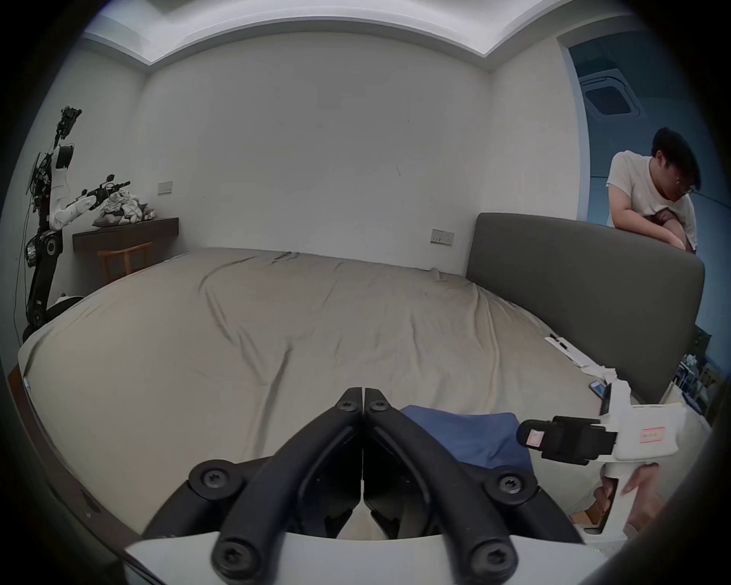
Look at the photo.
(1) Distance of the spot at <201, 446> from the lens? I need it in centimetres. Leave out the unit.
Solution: 19
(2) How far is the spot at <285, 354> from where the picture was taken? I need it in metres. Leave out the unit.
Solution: 0.43
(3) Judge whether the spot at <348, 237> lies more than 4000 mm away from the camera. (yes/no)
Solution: No.
